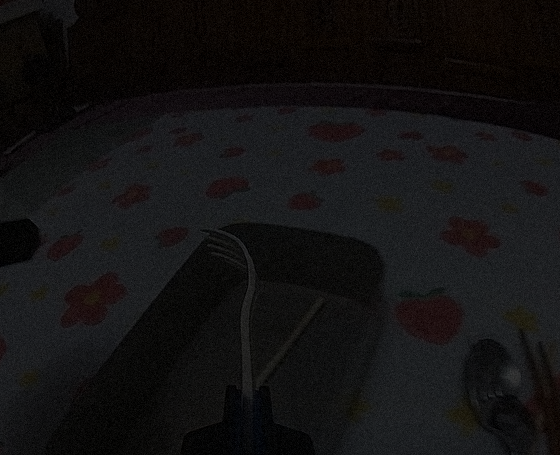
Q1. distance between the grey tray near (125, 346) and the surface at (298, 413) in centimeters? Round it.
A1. 11

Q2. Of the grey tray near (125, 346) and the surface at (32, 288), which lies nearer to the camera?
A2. grey tray near (125, 346)

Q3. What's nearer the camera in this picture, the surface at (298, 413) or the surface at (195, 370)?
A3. surface at (298, 413)

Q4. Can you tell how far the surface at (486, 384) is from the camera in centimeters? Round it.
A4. 19

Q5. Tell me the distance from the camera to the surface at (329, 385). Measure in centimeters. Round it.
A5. 21

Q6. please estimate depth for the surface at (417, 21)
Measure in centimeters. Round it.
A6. 103

